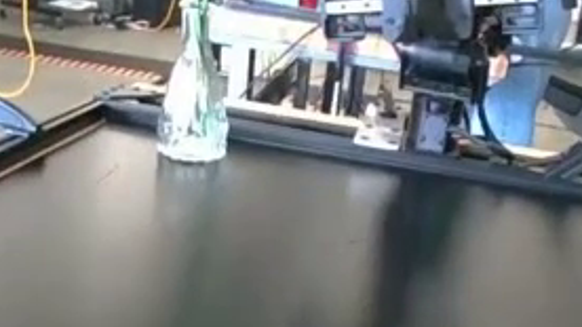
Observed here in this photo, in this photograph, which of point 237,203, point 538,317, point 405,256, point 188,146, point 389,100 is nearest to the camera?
point 538,317

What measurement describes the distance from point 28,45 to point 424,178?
470.1cm

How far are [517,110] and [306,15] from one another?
720 mm

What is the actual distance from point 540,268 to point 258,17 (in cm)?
143.0

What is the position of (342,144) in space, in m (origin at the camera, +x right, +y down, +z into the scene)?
(0.058, -0.019, 0.753)

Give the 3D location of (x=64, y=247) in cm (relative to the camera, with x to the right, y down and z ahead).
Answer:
(-15.8, 6.1, 49.8)

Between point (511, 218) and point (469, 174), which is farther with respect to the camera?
point (469, 174)

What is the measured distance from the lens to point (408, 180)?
70.3 cm

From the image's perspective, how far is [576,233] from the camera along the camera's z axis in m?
0.613

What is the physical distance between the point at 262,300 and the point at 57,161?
0.981 ft

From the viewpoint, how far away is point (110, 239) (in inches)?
20.28

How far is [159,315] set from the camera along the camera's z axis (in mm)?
422

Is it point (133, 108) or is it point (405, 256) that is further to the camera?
point (133, 108)

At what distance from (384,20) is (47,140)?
1.153 feet

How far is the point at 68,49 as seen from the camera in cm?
505.2

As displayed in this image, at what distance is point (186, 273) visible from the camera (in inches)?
18.70

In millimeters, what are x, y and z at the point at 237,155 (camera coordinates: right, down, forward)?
(-53, -7, 724)

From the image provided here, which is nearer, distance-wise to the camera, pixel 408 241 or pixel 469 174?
pixel 408 241

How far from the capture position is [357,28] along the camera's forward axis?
59.6 centimetres

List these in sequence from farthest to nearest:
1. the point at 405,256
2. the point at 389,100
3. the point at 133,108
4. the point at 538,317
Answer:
the point at 389,100, the point at 133,108, the point at 405,256, the point at 538,317

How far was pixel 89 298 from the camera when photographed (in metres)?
0.434

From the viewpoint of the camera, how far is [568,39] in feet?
6.075

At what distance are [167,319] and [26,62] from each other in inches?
180.76
